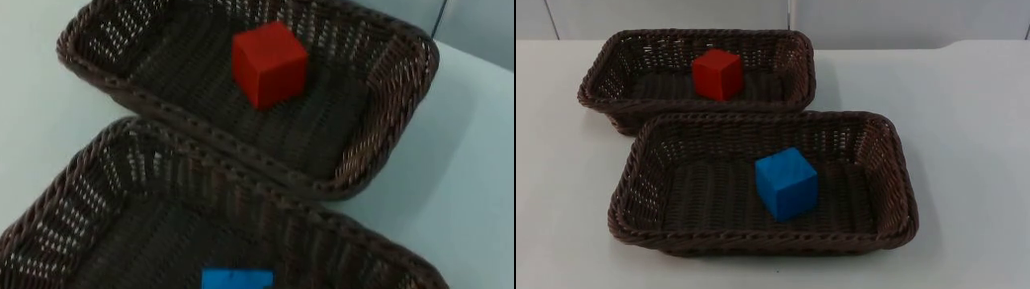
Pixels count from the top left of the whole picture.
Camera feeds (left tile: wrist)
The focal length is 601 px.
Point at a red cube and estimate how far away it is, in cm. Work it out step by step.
Position in the image: (269, 62)
Opposite edges: (255, 28), (285, 99)
Size in pixels = sqrt((285 - 255)^2 + (99 - 28)^2) = 77 px
Physical size ≈ 6.7 cm
Depth = focal length * physical size / size in pixels = 601 * 6.7 / 77 = 52.3 cm
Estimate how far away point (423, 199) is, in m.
0.509
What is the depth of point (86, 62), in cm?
49.6
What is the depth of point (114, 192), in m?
0.489
